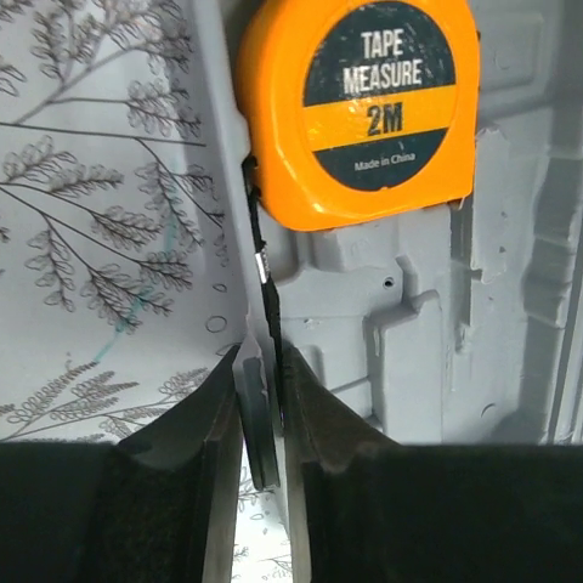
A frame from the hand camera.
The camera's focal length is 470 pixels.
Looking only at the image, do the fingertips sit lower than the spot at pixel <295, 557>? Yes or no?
No.
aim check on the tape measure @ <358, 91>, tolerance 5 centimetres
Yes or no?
no
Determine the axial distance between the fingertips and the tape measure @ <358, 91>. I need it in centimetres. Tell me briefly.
About 1.7 centimetres.
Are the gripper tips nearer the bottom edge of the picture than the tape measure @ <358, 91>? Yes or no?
Yes.
